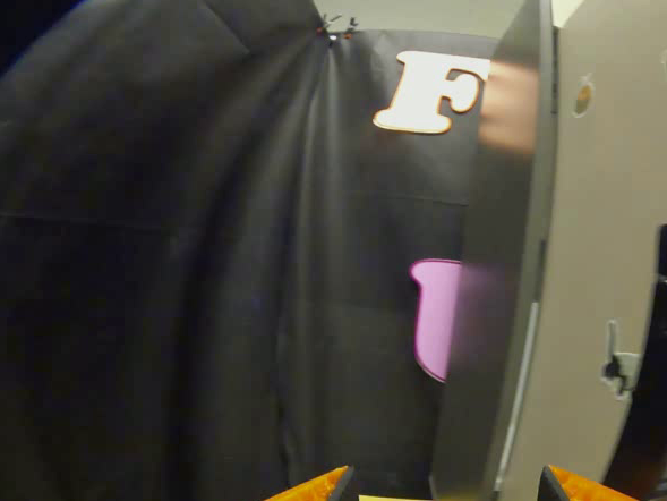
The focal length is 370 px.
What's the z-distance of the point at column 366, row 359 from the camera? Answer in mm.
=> 727 millimetres.
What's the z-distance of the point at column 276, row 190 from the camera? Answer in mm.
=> 773 millimetres.
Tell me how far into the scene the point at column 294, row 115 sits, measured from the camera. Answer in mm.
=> 802 millimetres.
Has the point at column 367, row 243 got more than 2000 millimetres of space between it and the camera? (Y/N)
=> N.
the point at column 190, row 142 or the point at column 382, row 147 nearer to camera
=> The point at column 190, row 142.
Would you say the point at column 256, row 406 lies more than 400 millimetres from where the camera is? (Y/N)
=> Y.
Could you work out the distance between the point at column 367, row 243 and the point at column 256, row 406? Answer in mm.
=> 457 millimetres.
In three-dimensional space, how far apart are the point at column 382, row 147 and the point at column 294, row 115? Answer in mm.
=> 229 millimetres.
